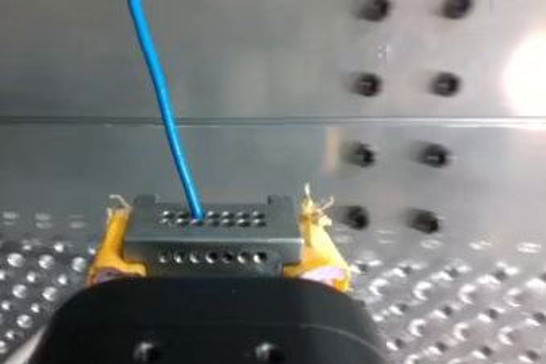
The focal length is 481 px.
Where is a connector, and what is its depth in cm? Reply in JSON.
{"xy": [210, 231], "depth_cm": 12.0}
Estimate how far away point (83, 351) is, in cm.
7.3
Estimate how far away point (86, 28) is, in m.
0.231
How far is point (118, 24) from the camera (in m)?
0.227
